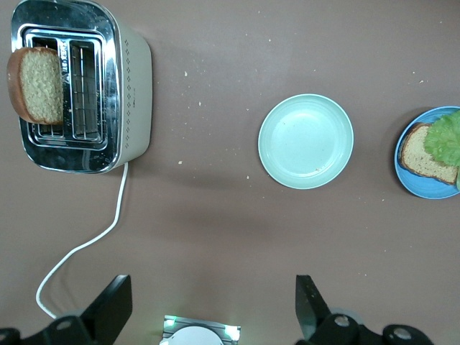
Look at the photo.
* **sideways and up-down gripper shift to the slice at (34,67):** left: 258mm, up: 189mm
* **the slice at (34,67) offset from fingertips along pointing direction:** 226mm
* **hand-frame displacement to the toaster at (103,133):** left: 184mm, up: 103mm, forward: 263mm
